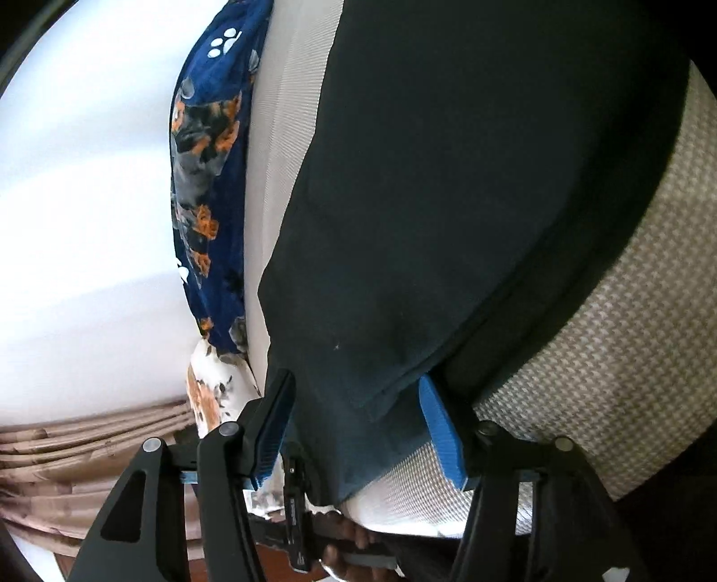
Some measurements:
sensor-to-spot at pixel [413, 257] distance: 0.109m.
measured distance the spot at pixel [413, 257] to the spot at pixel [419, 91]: 0.070m.
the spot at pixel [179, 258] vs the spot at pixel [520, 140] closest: The spot at pixel [520, 140].
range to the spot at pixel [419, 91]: 0.083m.
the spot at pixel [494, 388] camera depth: 0.088m.
